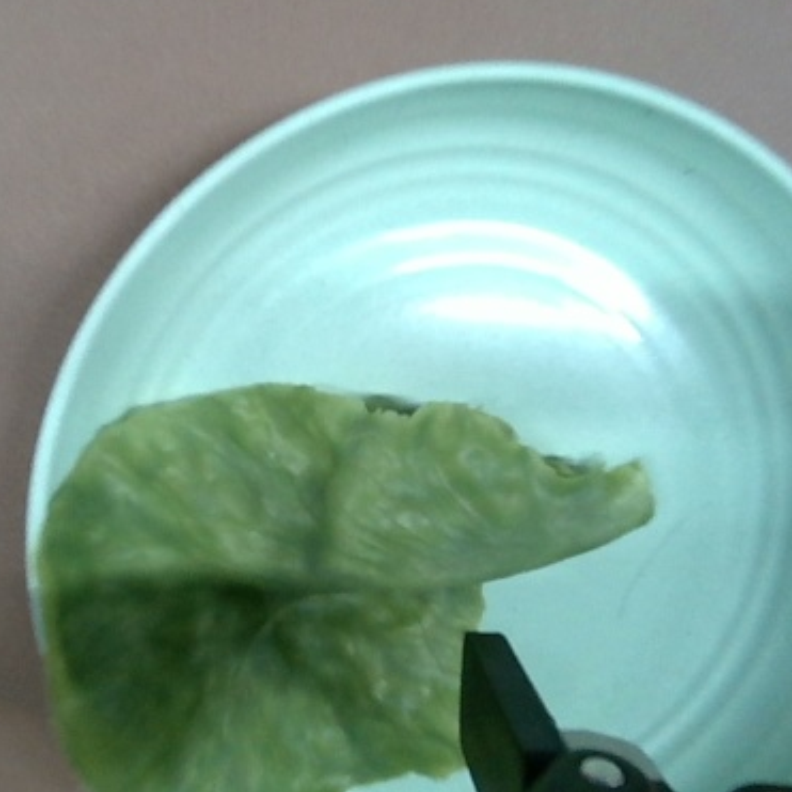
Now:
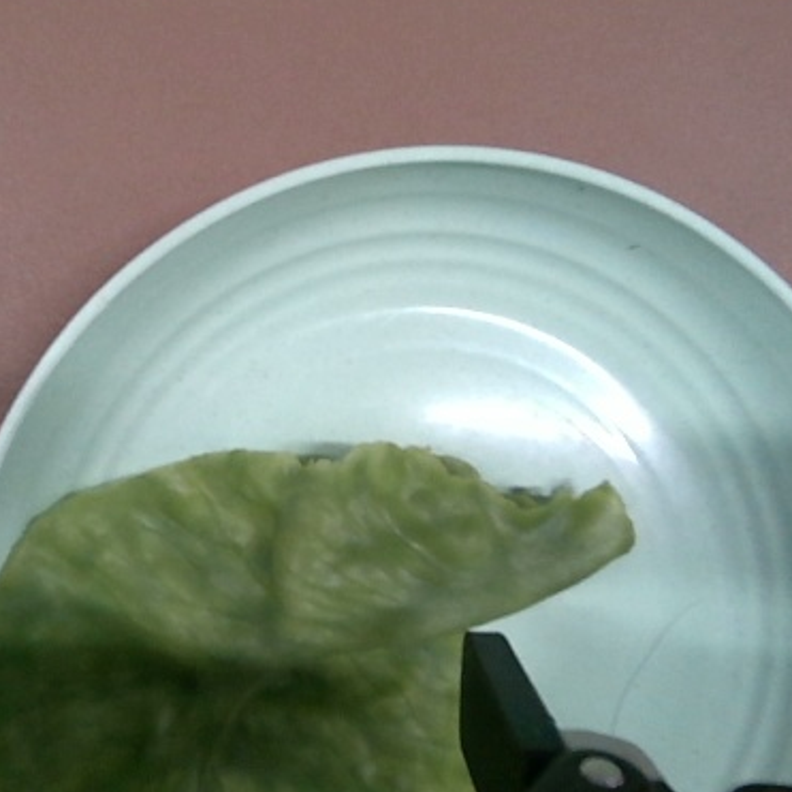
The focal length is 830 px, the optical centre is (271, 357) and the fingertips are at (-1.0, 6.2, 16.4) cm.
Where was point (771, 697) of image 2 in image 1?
[764, 571]
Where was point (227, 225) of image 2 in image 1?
[300, 137]
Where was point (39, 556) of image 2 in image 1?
[107, 461]
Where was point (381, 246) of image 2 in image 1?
[442, 161]
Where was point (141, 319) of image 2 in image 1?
[208, 228]
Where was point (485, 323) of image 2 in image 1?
[536, 241]
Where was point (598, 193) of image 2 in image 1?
[663, 115]
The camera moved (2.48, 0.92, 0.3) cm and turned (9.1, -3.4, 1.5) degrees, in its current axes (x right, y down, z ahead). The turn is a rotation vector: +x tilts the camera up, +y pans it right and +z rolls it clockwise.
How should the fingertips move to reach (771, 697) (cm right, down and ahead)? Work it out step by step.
Match in image 1: (764, 571)
Lens distortion: small
Without the rotation = (764, 571) rotated by (-9.1, 3.4, -1.5) degrees = (872, 716)
Parallax in x = 872 - 771 = 101 px
Pixels from centre = 872 - 271 = 601 px
Depth = (focal length * move right - pixels from centre * move ahead) / parallax = (830 * 2.48 - 601 * 0.3) / 101 = (2058.4 - 180.3) / 101 = 1878.1 / 101 = 18.6 cm
Right of the camera: about 11.4 cm
Down from the camera: about 7.7 cm
Offset = (right, down, depth) - fingertips = (11.4, 7.7, 18.6) - (-1.0, 6.2, 16.4) = (12.4, 1.5, 2.2) cm
Between the fingers? no
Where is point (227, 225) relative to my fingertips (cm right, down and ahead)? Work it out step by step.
Match in image 1: (300, 137)
Lens distortion: small
Without the rotation = (300, 137) rotated by (-9.1, 3.4, -1.5) degrees = (344, 272)
Parallax in x = 344 - 227 = 117 px
Pixels from centre = 344 - 271 = 73 px
Depth = (focal length * move right - pixels from centre * move ahead) / parallax = (830 * 2.48 - 73 * 0.3) / 117 = (2058.4 - 21.9) / 117 = 2036.5 / 117 = 17.4 cm
Right of the camera = (x - centre x) * depth / focal length = (227 - 271) * 17.4 / 830 = -0.9 cm
Down from the camera = (y - centre y) * depth / focal length = (225 - 357) * 17.4 / 830 = -2.8 cm
Offset = (right, down, depth) - fingertips = (-0.9, -2.8, 17.4) - (-1.0, 6.2, 16.4) = (0.1, -9.0, 1.0) cm
Between the fingers? no
